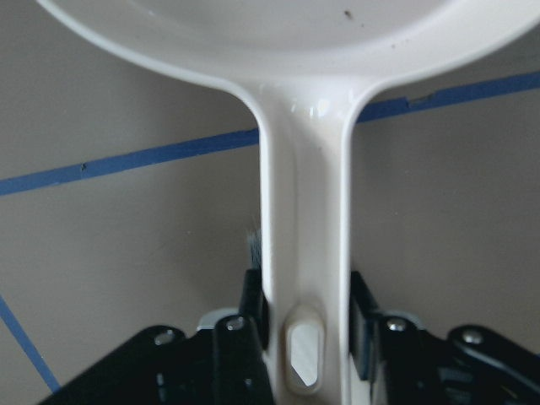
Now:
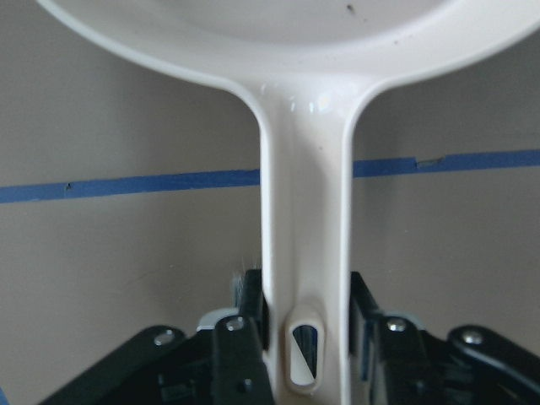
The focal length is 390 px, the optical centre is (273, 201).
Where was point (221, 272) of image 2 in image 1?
[236, 233]
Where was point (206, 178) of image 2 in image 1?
[210, 143]
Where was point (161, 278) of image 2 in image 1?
[180, 245]
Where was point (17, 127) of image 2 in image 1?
[29, 116]
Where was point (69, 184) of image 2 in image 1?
[84, 165]
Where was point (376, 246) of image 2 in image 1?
[380, 190]
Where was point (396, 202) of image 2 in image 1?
[394, 144]
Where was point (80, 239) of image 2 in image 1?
[101, 216]
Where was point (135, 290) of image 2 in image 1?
[158, 260]
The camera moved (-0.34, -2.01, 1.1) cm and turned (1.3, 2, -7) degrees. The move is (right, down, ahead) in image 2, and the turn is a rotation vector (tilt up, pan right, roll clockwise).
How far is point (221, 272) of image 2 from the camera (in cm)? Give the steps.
In image 1: (236, 233)
Lens distortion: small
Corrected for the turn = (236, 233) rotated by (-1.3, -2, 7) degrees = (218, 236)
Disparity in y = 236 - 272 = -36 px
Pixels from centre = 236 - 201 = 35 px
Depth = (focal length * move down - pixels from centre * move ahead) / disparity = (390 * (-2.01) - 35 * 1.1) / (-36) = (-783.9 - 38.5) / (-36) = -822.4 / (-36) = 22.8 cm
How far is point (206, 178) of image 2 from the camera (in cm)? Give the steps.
In image 1: (210, 143)
Lens distortion: small
Corrected for the turn = (210, 143) rotated by (-1.3, -2, 7) degrees = (203, 144)
Disparity in y = 144 - 178 = -34 px
Pixels from centre = 144 - 201 = -57 px
Depth = (focal length * move down - pixels from centre * move ahead) / disparity = (390 * (-2.01) - (-57) * 1.1) / (-34) = (-783.9 - (-62.7)) / (-34) = -721.2 / (-34) = 21.2 cm
